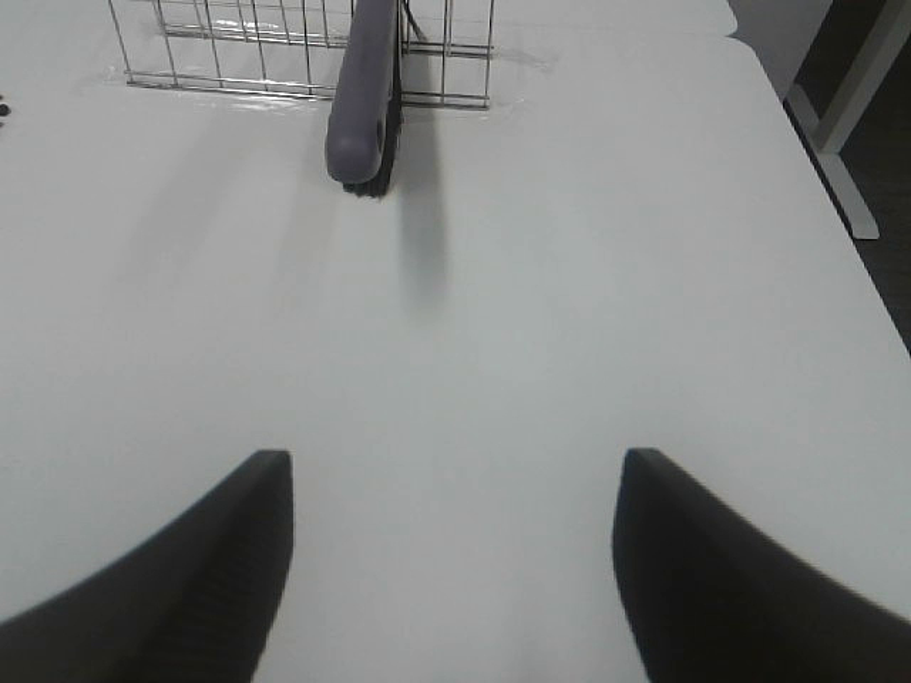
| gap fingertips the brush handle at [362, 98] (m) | 0.301 |
